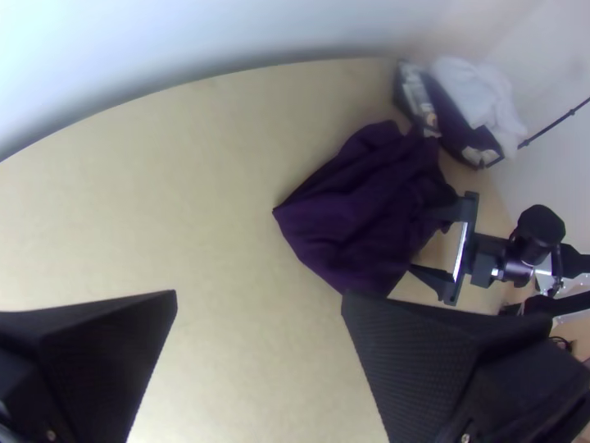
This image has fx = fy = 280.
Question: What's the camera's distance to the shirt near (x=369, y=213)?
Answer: 0.34 m.

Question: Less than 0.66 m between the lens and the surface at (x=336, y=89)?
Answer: yes

